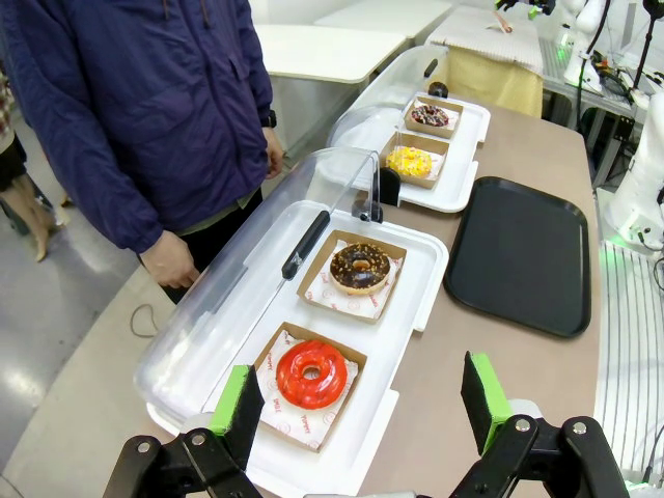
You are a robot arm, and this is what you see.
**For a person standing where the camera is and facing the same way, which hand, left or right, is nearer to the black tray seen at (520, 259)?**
right

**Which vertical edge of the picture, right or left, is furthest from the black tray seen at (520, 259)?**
left

